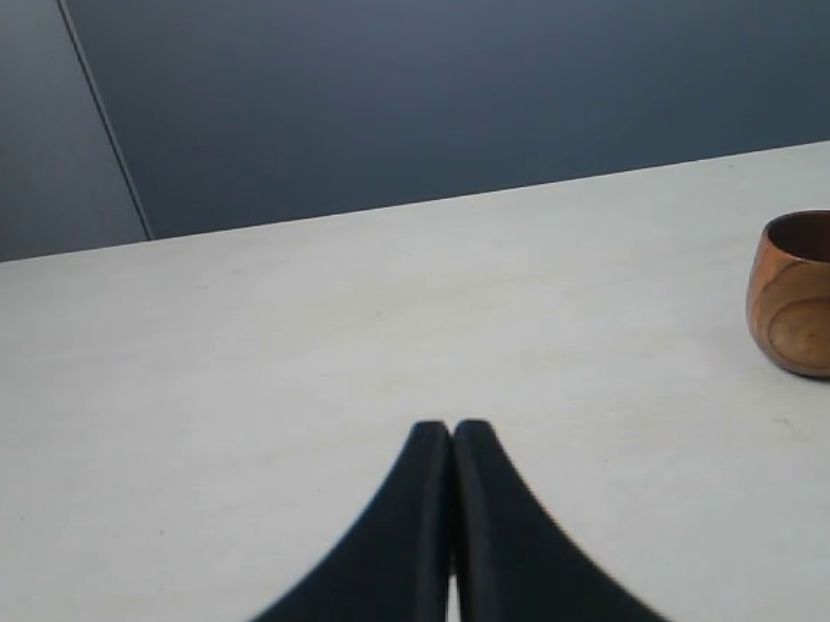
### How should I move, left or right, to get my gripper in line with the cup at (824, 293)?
right

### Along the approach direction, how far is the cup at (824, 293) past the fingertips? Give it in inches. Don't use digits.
nine inches

